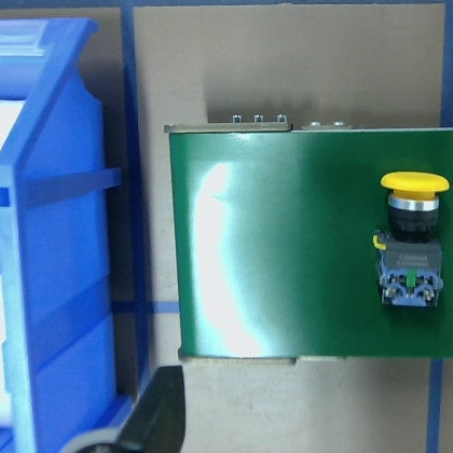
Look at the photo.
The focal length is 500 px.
### Which sideways move, left or right, lines the gripper up with the yellow button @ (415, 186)?
right

### If we drive the gripper forward 0.3 metres, do the fingertips go past the point where they'd be even with the yellow button? Answer yes or no.
yes

### To decrease the distance from the yellow button, which vertical direction in the image should the gripper take?
up

